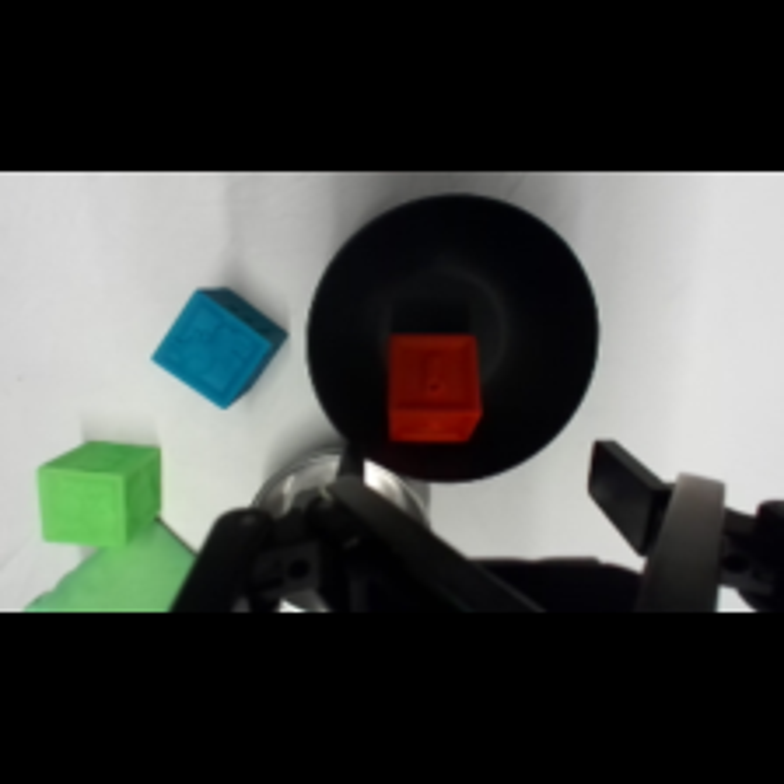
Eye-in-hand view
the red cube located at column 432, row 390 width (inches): 2.1
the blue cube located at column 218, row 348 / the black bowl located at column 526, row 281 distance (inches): 8.0
